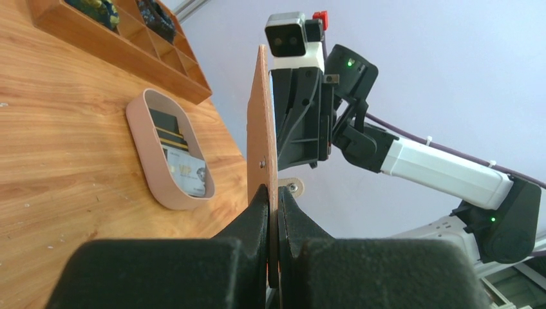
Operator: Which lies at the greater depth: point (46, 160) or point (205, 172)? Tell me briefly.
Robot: Depth comparison of point (46, 160) and point (205, 172): the farther is point (205, 172).
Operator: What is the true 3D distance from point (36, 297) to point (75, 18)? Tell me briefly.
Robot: The segment joining point (36, 297) and point (75, 18) has a length of 0.328m.
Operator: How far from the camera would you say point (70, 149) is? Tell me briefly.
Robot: In camera coordinates, point (70, 149) has a depth of 0.294m.
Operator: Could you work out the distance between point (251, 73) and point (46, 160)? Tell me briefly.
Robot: Measured in 3D, the distance from point (251, 73) to point (46, 160) is 0.604m.
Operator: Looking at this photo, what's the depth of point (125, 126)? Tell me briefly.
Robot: Along the camera's viewing axis, point (125, 126) is 0.392m out.
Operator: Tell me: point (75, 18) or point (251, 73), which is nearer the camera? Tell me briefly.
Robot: Of point (75, 18) and point (251, 73), nearest the camera position is point (75, 18).
